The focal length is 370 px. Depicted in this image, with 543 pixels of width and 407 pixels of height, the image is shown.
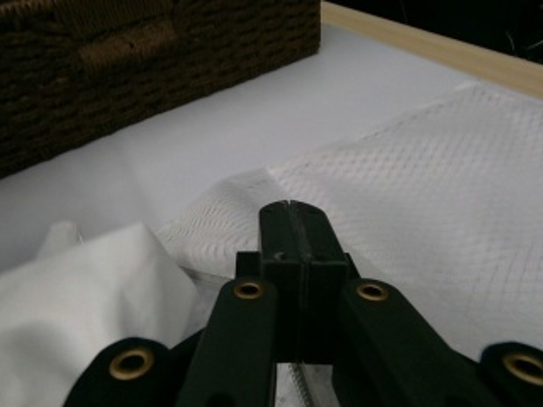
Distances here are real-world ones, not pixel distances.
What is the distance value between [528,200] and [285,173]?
0.145 m

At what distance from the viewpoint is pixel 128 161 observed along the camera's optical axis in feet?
0.969

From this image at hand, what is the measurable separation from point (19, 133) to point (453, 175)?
1.058ft

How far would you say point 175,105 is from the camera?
345 mm

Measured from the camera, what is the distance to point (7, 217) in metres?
0.263

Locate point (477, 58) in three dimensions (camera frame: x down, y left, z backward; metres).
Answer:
(-0.154, -0.218, -0.401)

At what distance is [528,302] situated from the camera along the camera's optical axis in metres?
0.176

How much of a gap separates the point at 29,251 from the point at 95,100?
0.451 feet

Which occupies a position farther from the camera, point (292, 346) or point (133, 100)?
point (133, 100)

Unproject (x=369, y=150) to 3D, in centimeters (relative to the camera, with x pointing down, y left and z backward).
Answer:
(-3.8, -6.9, -26.6)

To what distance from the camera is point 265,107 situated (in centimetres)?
33.2

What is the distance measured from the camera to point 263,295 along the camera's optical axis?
0.071m

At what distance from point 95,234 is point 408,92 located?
10.86 inches

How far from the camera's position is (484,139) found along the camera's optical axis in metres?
0.265

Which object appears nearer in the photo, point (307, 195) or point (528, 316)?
point (528, 316)

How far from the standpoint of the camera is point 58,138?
30.2 cm

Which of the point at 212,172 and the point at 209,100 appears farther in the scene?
the point at 209,100
